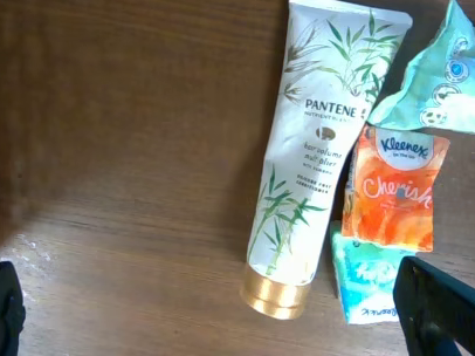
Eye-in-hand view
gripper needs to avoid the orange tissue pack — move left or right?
left
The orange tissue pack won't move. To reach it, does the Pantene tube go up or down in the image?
down
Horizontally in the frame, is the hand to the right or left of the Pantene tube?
left
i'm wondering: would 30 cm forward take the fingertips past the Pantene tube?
yes
